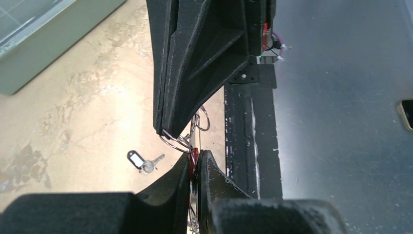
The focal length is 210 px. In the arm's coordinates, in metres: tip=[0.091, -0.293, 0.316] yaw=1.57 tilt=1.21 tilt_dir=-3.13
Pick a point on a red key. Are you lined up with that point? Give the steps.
Red key: at (195, 156)
Spot straight below the gripper: (209, 182)
Gap right in the picture ≈ -0.002 m
Gap up in the picture ≈ -0.004 m
Picture right, in the arm's axes = (cos(yaw), sin(yaw)) = (cos(1.57), sin(1.57)) = (0.001, 1.000)
Picture up, in the arm's axes = (-sin(yaw), cos(yaw)) = (-1.000, 0.001)
Move = gap right × picture right + gap up × picture up = -0.002 × (0.001, 1.000) + (-0.004) × (-1.000, 0.001) = (0.004, -0.002) m
Target = tip + move = (0.091, -0.293) + (0.004, -0.002) = (0.095, -0.295) m
Length of the move = √(0.004² + (-0.002)²) = 0.004 m
Lined up (within 0.02 m)? 0.004 < 0.02, so yes
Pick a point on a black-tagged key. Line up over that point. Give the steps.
Black-tagged key: at (138, 160)
Spot straight below the gripper: (209, 182)
Gap right in the picture ≈ -0.150 m
Gap up in the picture ≈ 0.047 m
Picture right, in the arm's axes = (cos(yaw), sin(yaw)) = (cos(1.57), sin(1.57)) = (0.001, 1.000)
Picture up, in the arm's axes = (-sin(yaw), cos(yaw)) = (-1.000, 0.001)
Move = gap right × picture right + gap up × picture up = -0.150 × (0.001, 1.000) + 0.047 × (-1.000, 0.001) = (-0.047, -0.150) m
Target = tip + move = (0.091, -0.293) + (-0.047, -0.150) = (0.044, -0.443) m
Length of the move = √((-0.047)² + (-0.150)²) = 0.157 m
Lined up before the move (within 0.02 m)? 0.157 ≥ 0.02, so no
